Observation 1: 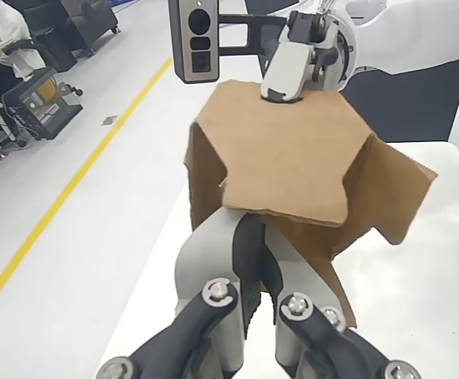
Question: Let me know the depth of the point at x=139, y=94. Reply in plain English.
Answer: The point at x=139, y=94 has a depth from the camera of 2.87 meters.

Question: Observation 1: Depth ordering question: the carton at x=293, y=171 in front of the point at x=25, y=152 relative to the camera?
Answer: Yep

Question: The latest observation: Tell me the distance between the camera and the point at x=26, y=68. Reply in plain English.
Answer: The photo places the point at x=26, y=68 at a depth of 2.81 meters.

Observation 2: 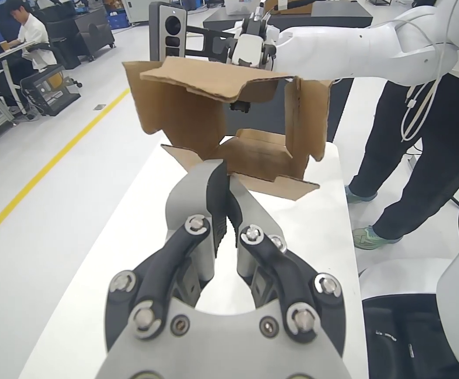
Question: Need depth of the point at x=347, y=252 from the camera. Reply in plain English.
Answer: From the look of it, the point at x=347, y=252 is 0.44 meters from the camera.

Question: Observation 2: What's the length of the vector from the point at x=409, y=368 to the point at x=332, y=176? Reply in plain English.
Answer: A straight line from the point at x=409, y=368 to the point at x=332, y=176 would be 0.66 meters long.

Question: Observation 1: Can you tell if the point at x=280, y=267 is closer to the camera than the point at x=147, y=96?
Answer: Yep

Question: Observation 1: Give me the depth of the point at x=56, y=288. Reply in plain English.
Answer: The distance between the lens and the point at x=56, y=288 is 1.54 meters.

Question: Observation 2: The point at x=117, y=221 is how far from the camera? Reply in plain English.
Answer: The point at x=117, y=221 appears at a camera distance of 0.54 meters.

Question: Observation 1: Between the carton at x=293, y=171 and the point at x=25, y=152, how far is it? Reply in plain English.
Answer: The direct distance between the point at x=25, y=152 and the carton at x=293, y=171 works out to 3.22 meters.

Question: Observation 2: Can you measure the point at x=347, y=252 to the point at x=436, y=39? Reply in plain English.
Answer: A string stretched from the point at x=347, y=252 to the point at x=436, y=39 would measure 0.40 meters.

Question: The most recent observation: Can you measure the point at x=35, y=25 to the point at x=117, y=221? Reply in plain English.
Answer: The point at x=35, y=25 and the point at x=117, y=221 sit about 3.11 meters from each other.

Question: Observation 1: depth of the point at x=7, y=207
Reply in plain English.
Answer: The depth of the point at x=7, y=207 is 2.23 meters.

